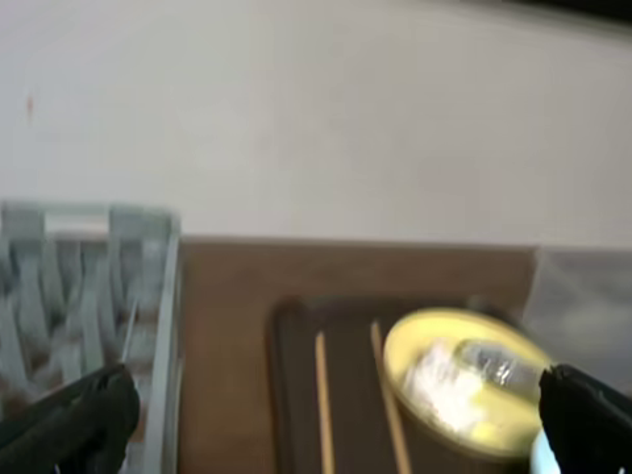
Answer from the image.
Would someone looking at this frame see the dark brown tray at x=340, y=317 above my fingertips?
yes
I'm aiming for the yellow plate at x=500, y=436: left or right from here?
right
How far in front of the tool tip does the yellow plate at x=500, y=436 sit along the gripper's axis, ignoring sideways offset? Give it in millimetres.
about 187 millimetres
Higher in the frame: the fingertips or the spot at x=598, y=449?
the fingertips
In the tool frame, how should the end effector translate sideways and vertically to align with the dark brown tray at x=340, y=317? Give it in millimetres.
4 millimetres right, 225 millimetres down
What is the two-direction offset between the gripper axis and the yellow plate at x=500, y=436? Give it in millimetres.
145 millimetres right, 248 millimetres down
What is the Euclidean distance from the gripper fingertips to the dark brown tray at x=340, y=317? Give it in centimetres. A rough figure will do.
about 40 centimetres
